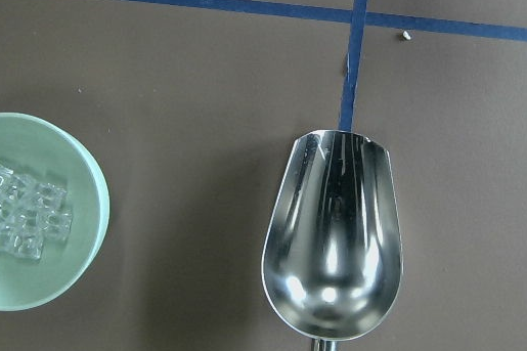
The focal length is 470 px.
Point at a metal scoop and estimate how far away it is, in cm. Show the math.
Location: (331, 257)
Edge pixels: (262, 262), (401, 262)
Apparent size = 401 - 262 = 139 px
Actual size ≈ 9.9 cm
Distance from the camera = focal length × actual size / apparent size = 470 × 9.9 / 139 = 33.5 cm
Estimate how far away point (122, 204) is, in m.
0.38
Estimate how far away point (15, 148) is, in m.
0.37
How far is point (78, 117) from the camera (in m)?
0.38
